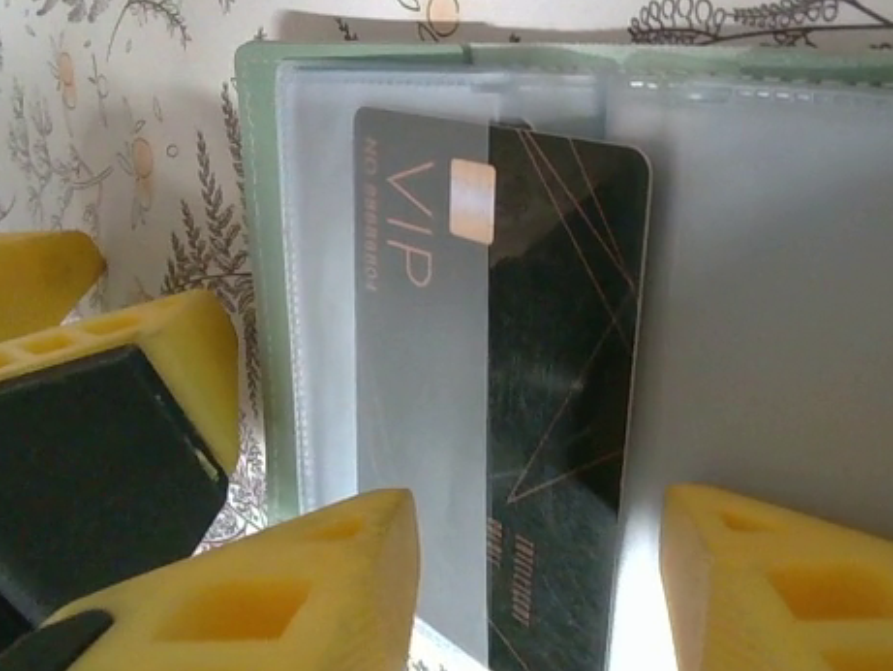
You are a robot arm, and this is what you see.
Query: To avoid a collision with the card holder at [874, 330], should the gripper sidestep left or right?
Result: left
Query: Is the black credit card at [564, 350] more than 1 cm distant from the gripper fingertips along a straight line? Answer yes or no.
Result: yes
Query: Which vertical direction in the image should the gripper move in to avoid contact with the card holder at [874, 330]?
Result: down
